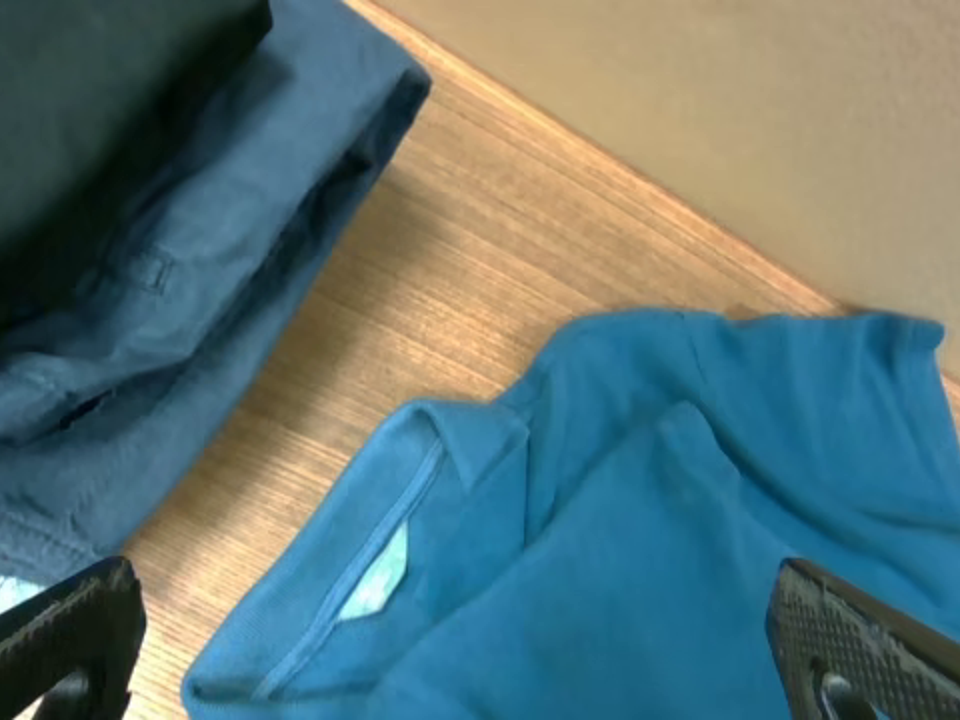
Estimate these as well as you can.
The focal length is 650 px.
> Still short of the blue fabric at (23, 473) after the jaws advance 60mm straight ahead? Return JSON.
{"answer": true}
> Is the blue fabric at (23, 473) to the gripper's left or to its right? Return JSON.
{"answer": "left"}
